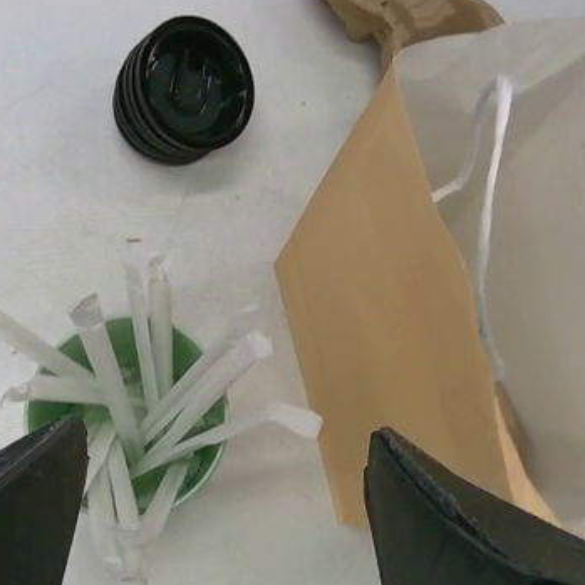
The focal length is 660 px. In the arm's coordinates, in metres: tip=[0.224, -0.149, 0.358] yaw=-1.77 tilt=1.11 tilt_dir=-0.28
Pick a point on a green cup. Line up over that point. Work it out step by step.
Green cup: pixel (191, 483)
Spot straight below the gripper: (176, 479)
Error right in the picture ≈ 0.008 m
Error up in the picture ≈ -0.003 m
Picture right, in the arm's axes = (cos(yaw), sin(yaw)) = (cos(-1.77), sin(-1.77)) = (-0.198, -0.980)
Picture up, in the arm's axes = (-sin(yaw), cos(yaw)) = (0.980, -0.198)
Move = error right · picture right + error up · picture up = 0.008 · (-0.198, -0.980) + (-0.003) · (0.980, -0.198) = (-0.005, -0.007) m
Target = tip + move = (0.224, -0.149) + (-0.005, -0.007) = (0.219, -0.156) m
Length of the move = √((-0.005)² + (-0.007)²) = 0.009 m
Lined up before the move (within 0.02 m)? 0.009 < 0.02, so yes
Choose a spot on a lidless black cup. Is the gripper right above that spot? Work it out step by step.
Lidless black cup: pixel (185, 84)
Spot straight below the gripper: (176, 479)
Error right in the picture ≈ -0.001 m
Error up in the picture ≈ 0.279 m
Picture right, in the arm's axes = (cos(yaw), sin(yaw)) = (cos(-1.77), sin(-1.77)) = (-0.198, -0.980)
Picture up, in the arm's axes = (-sin(yaw), cos(yaw)) = (0.980, -0.198)
Move = error right · picture right + error up · picture up = -0.001 · (-0.198, -0.980) + 0.279 · (0.980, -0.198) = (0.274, -0.054) m
Target = tip + move = (0.224, -0.149) + (0.274, -0.054) = (0.498, -0.203) m
Length of the move = √(0.274² + (-0.054)²) = 0.279 m
Lined up (within 0.02 m)? 0.279 ≥ 0.02, so no
